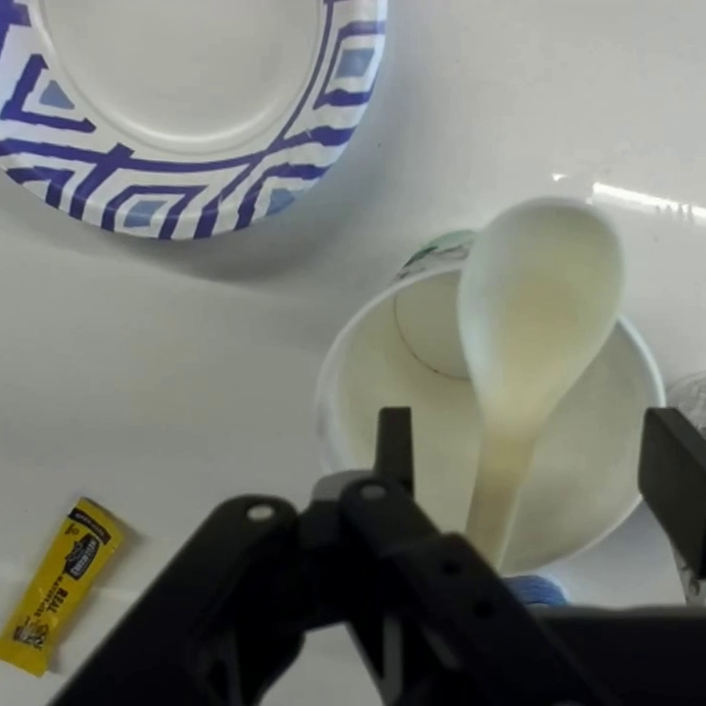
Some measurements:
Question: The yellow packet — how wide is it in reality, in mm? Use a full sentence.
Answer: The breadth of the yellow packet is about 24 mm.

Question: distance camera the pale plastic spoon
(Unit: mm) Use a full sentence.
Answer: The camera sees the pale plastic spoon at a depth of 151 mm.

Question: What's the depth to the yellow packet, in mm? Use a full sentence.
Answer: Relative to the camera, the yellow packet sits at a depth of 329 mm.

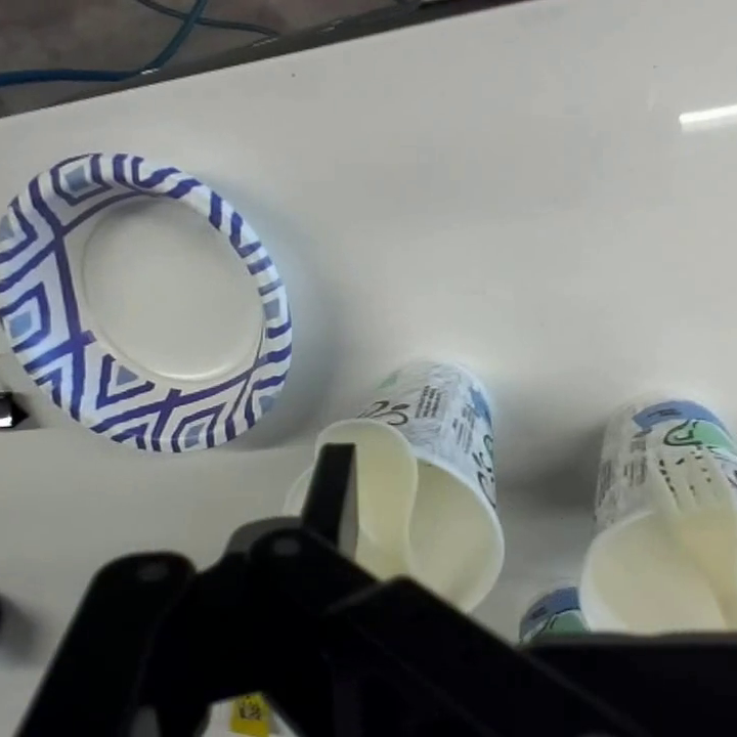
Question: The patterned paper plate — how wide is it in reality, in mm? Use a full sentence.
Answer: The breadth of the patterned paper plate is about 152 mm.

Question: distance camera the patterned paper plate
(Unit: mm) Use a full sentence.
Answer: The camera sees the patterned paper plate at a depth of 392 mm.

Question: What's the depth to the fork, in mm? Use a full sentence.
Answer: Relative to the camera, the fork sits at a depth of 267 mm.

